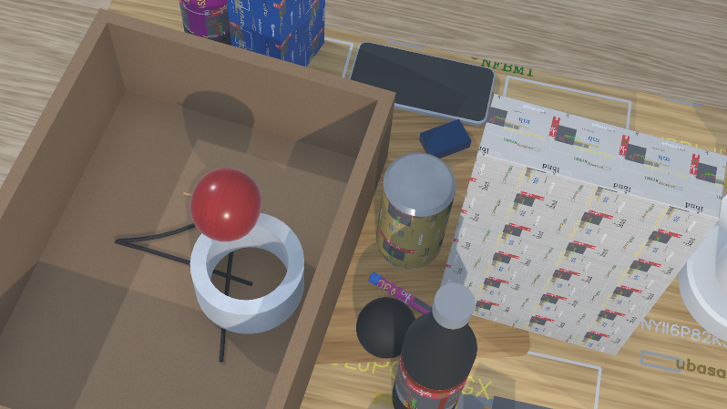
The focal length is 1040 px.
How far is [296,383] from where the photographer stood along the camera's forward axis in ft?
2.887

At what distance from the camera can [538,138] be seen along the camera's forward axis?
2.521 feet

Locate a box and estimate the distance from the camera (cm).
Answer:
(277, 10), 98.4 cm

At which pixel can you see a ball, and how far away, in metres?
[383, 326], 0.944 metres

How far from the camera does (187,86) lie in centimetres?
106.6

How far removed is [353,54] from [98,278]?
0.368m

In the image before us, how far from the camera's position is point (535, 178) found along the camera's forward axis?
2.516 ft

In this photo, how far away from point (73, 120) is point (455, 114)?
15.42 inches

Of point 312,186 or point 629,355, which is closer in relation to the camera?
point 629,355

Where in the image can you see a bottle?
(435,359)

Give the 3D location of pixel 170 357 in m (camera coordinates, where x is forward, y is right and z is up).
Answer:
(0.976, -0.179, -0.142)

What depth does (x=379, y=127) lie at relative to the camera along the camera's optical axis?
96.7 cm

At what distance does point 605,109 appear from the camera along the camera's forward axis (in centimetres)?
113.2

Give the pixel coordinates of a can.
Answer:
(414,209)

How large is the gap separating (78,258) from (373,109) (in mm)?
321

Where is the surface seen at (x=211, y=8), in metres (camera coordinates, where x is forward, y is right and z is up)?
(1.061, -0.154, 0.199)

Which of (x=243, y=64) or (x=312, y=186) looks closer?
(x=243, y=64)

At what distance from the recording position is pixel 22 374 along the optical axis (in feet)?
3.155

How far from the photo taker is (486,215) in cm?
83.6

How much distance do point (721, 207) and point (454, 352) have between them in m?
0.293
